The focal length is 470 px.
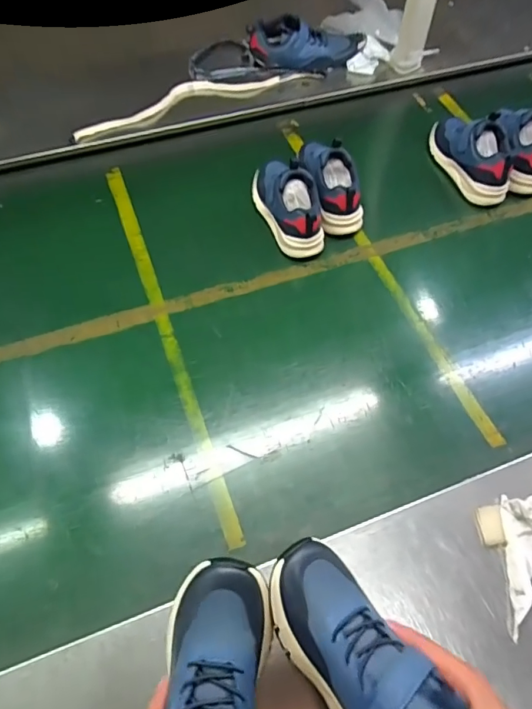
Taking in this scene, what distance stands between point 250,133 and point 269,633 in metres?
0.85

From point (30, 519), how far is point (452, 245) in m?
0.73

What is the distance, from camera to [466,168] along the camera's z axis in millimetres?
784

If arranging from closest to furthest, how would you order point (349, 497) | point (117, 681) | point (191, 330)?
point (117, 681), point (349, 497), point (191, 330)

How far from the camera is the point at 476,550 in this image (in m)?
0.50

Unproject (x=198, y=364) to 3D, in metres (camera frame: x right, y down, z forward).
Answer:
(-0.092, 0.014, 0.642)

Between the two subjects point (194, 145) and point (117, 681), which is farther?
point (194, 145)

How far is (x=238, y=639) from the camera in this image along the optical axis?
1.140ft

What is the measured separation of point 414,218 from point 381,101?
25.6cm

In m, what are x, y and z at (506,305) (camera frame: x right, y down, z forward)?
(0.357, -0.072, 0.693)

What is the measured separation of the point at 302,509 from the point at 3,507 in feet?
1.13

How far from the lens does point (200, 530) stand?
53.3 cm

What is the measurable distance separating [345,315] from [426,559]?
34.1 centimetres

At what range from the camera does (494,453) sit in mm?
587

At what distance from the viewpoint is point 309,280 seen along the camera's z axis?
722mm

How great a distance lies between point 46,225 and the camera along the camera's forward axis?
77.6cm

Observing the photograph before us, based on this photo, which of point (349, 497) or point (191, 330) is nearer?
point (349, 497)

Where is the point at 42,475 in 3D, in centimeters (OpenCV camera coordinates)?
(-26.4, 14.4, 55.5)

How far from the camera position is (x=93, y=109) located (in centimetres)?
94.3

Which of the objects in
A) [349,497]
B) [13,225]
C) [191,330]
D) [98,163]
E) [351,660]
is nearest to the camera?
[351,660]

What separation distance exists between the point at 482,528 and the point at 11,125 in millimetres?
981

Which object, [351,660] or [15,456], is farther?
[15,456]

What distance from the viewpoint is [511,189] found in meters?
0.80
